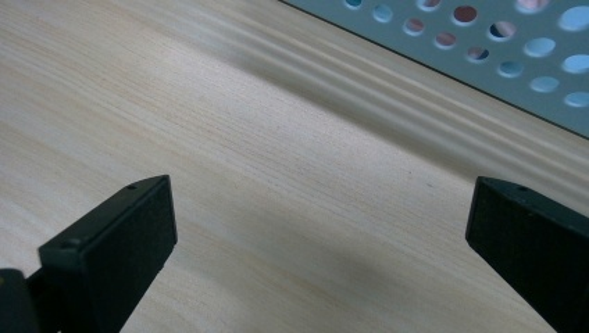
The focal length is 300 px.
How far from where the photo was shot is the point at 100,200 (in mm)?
136

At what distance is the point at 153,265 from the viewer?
0.076 metres

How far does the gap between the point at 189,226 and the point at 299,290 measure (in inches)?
2.17

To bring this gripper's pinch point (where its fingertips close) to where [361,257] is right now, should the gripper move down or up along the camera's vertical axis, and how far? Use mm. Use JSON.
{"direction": "down", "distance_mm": 33}

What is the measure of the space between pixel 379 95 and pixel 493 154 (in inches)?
2.39

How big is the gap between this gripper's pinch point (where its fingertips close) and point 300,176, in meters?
0.027

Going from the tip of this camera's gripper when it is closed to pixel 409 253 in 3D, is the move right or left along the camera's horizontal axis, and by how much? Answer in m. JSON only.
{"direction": "right", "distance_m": 0.041}

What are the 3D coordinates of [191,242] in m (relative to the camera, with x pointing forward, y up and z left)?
(0.131, -0.033, 0.045)

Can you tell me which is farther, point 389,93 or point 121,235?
point 389,93

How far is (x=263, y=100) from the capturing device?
0.488ft

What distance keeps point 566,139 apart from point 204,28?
189 millimetres

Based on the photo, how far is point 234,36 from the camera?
0.158 metres

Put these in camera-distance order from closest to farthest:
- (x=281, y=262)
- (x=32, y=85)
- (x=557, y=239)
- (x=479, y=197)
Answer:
(x=557, y=239) → (x=479, y=197) → (x=281, y=262) → (x=32, y=85)

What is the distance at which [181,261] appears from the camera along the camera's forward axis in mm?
129

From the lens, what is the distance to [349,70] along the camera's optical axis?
154 mm

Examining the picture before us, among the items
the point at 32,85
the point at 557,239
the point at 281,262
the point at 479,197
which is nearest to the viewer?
the point at 557,239

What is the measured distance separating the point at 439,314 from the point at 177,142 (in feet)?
0.454

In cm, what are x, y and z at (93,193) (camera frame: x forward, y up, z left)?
(13.6, -1.3, 9.1)

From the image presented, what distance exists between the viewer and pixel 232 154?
142mm

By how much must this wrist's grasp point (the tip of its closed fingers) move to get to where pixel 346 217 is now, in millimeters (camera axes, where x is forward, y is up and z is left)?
(22, -16, -15)

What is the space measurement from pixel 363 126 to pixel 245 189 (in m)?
0.063

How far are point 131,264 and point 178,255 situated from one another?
6.7cm

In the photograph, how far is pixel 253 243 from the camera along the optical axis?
131 millimetres

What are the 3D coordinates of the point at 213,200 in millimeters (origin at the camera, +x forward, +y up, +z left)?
(136, -16, 36)

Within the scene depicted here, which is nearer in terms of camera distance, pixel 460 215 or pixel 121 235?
pixel 121 235

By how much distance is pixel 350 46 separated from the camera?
0.157 m

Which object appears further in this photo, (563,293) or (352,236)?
(352,236)
